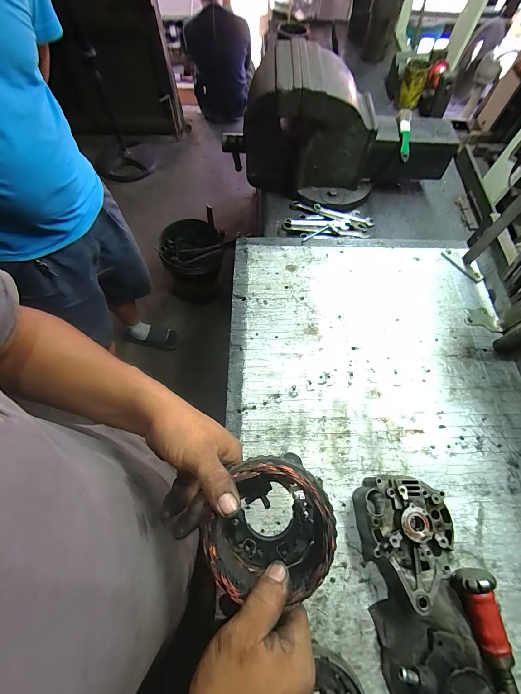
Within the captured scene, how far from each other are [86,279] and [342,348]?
74.6 centimetres

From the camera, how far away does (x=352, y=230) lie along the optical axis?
80.2 cm

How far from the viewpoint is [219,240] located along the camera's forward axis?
4.613ft

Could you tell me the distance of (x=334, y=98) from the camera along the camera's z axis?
63.0cm

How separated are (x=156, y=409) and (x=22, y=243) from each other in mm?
670

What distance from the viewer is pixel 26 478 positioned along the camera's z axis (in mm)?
206

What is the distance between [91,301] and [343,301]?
77.4cm

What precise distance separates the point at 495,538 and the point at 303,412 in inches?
14.12

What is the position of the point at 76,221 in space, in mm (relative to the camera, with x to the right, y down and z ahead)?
(-454, -312, 731)

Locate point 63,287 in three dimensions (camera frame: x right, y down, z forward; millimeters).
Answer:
(-555, -168, 833)

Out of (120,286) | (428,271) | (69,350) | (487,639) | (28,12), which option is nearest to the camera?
(69,350)

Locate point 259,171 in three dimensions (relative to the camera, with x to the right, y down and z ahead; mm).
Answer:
(-2, -479, 806)

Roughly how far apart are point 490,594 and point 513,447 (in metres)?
0.247

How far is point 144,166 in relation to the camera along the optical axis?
6.163 feet

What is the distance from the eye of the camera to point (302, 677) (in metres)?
0.219

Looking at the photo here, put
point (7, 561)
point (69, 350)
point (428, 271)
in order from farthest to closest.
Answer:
point (428, 271) → point (69, 350) → point (7, 561)

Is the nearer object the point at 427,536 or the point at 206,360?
the point at 427,536

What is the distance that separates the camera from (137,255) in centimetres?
103.1

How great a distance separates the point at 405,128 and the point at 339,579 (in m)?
0.991

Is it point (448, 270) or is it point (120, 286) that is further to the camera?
point (120, 286)

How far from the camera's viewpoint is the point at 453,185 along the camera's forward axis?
36.14 inches

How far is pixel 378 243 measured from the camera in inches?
29.87

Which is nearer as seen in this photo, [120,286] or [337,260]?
[337,260]
